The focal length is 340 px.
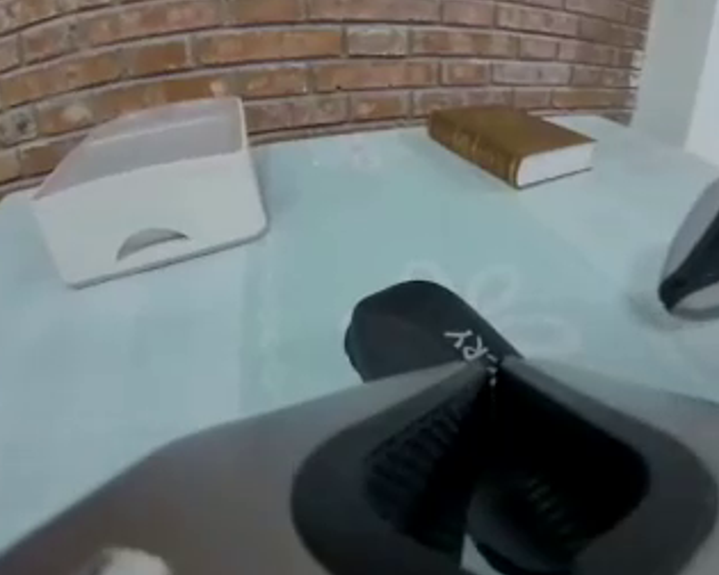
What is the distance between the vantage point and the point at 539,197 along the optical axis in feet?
1.14

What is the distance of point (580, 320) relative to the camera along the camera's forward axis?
216 mm

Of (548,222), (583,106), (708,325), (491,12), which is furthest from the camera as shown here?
(583,106)

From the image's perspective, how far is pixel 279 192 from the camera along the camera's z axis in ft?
1.33

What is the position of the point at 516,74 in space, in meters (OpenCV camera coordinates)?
(0.311, -0.446, 0.573)

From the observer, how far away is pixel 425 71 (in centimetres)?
54.9

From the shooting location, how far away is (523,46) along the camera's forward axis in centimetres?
53.5

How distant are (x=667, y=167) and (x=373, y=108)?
536 millimetres

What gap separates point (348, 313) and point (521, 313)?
0.12m

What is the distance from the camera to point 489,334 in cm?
15.7

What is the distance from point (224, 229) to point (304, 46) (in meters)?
0.38

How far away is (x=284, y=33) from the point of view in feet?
1.55

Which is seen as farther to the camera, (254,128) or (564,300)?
(254,128)

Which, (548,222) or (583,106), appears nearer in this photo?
(548,222)

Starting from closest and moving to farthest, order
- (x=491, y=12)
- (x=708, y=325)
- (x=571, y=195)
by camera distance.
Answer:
(x=708, y=325) → (x=571, y=195) → (x=491, y=12)

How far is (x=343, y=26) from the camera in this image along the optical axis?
18.84 inches

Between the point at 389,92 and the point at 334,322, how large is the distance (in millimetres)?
494

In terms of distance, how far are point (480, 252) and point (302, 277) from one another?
15.1cm

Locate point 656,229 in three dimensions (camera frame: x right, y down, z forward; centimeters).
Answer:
(31.1, -4.7, 27.4)

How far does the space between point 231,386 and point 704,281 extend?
0.29 m

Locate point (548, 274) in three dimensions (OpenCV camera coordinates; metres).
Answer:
(0.152, -0.005, 0.255)

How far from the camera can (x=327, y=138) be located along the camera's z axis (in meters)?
0.54

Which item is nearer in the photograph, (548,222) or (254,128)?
(548,222)
